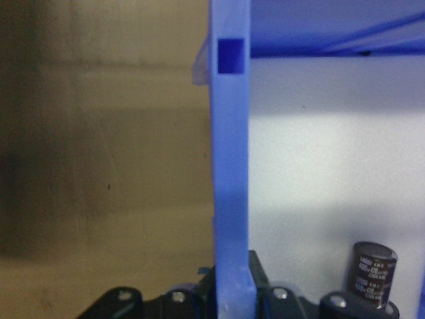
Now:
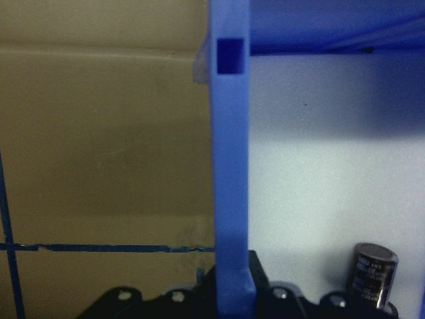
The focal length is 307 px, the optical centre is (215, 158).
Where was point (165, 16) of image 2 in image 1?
[43, 254]
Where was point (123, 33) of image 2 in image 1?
[4, 270]
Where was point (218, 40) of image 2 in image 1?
moved
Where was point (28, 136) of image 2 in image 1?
out of view
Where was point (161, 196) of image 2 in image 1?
out of view
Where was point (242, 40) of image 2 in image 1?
moved
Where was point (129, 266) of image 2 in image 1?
out of view
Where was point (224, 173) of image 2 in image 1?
moved
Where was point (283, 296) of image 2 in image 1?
on the gripper
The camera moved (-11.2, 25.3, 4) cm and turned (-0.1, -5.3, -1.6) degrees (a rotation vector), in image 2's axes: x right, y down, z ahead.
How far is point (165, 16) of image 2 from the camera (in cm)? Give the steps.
Same point in image 1: (43, 254)
Lens distortion: small
Corrected for the turn = (43, 254) rotated by (0.1, 5.3, 1.6) degrees = (76, 245)
Parallax in y = 245 - 16 = 229 px
Pixels from centre = 245 - 158 = 87 px
Depth = (focal length * move down - pixels from centre * move ahead) / parallax = (307 * 25.3 - 87 * 4) / 229 = (7767.1 - 348) / 229 = 7419.1 / 229 = 32.4 cm
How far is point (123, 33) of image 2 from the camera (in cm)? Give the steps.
Same point in image 1: (4, 270)
Lens distortion: small
Corrected for the turn = (4, 270) rotated by (0.1, 5.3, 1.6) degrees = (41, 258)
Parallax in y = 258 - 33 = 225 px
Pixels from centre = 258 - 158 = 100 px
Depth = (focal length * move down - pixels from centre * move ahead) / parallax = (307 * 25.3 - 100 * 4) / 225 = (7767.1 - 400) / 225 = 7367.1 / 225 = 32.7 cm
